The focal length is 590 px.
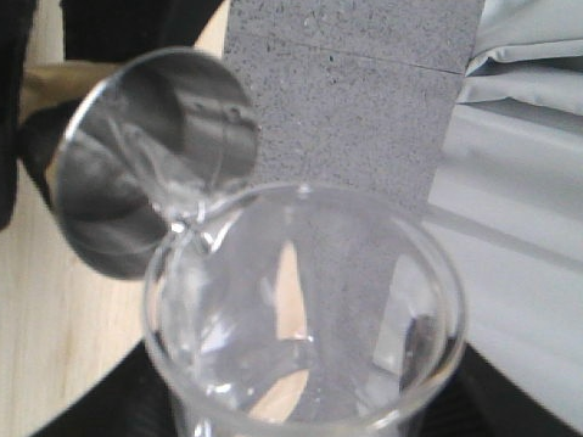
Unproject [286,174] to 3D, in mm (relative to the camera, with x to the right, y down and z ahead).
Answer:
(-3, -30, 405)

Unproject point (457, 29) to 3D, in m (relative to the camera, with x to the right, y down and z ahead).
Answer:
(0.145, -0.166, 0.518)

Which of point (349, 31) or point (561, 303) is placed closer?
point (349, 31)

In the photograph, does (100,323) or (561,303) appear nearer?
(100,323)

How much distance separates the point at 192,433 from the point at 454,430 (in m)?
0.046

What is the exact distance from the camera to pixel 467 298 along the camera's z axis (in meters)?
0.597

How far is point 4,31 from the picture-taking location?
94 millimetres

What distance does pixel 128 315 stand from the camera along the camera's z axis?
0.313 meters

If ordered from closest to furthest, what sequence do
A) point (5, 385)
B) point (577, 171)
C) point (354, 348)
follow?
point (354, 348)
point (5, 385)
point (577, 171)

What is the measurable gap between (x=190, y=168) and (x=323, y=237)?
0.103ft

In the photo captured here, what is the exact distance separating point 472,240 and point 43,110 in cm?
54.6

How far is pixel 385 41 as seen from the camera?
1.442 feet

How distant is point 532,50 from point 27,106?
48.3 centimetres

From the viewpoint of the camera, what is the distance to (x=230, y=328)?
12.8cm

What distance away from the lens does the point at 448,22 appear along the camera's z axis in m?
0.501

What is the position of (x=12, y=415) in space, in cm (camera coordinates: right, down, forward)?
(-12.7, 9.0, 28.0)

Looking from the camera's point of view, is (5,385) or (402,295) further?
(5,385)

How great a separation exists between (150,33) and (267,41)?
22.6 cm

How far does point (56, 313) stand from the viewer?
0.916 feet

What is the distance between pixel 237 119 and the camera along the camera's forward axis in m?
0.117

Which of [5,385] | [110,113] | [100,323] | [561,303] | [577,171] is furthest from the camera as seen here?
[561,303]

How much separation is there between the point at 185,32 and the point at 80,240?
0.176 feet

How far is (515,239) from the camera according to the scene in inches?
22.57
